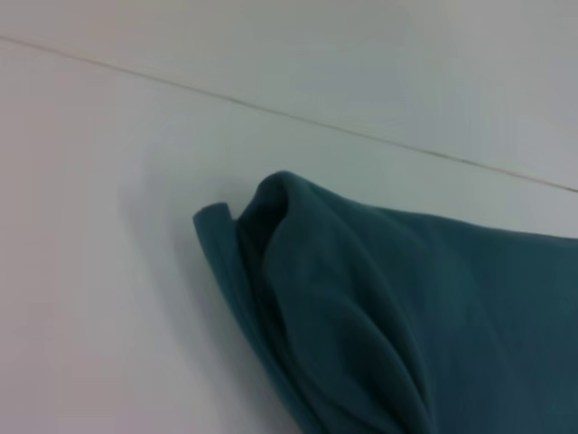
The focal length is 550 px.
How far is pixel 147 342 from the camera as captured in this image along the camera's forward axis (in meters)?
0.203

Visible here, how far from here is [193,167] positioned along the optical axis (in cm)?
26.4

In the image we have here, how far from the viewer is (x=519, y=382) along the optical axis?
11.18 inches

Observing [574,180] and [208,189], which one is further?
[574,180]

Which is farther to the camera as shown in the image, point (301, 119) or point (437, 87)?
point (437, 87)

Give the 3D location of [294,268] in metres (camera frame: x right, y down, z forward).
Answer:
(0.005, 0.021, 0.247)

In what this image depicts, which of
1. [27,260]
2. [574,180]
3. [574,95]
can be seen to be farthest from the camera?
[574,95]

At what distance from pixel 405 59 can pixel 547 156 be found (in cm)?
14.1

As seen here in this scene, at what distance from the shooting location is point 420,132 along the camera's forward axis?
381 millimetres

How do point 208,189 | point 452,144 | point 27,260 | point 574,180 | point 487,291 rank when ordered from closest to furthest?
point 27,260 → point 208,189 → point 487,291 → point 452,144 → point 574,180

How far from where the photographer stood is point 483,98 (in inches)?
18.05

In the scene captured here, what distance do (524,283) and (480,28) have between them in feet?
1.047

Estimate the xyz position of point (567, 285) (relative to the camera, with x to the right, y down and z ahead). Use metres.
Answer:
(0.178, 0.041, 0.348)

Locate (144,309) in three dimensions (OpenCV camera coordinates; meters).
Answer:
(-0.053, 0.034, 0.210)

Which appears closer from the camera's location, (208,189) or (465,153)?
(208,189)

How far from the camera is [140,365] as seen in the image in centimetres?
19.7

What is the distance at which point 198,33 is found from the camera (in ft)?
1.079

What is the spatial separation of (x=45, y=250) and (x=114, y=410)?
6.5 cm

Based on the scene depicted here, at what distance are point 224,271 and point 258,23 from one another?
203 millimetres

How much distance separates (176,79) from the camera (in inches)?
11.66

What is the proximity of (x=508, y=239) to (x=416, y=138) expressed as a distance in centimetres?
8.8

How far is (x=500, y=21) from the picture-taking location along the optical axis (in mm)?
587

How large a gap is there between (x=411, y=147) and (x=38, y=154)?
0.230 m
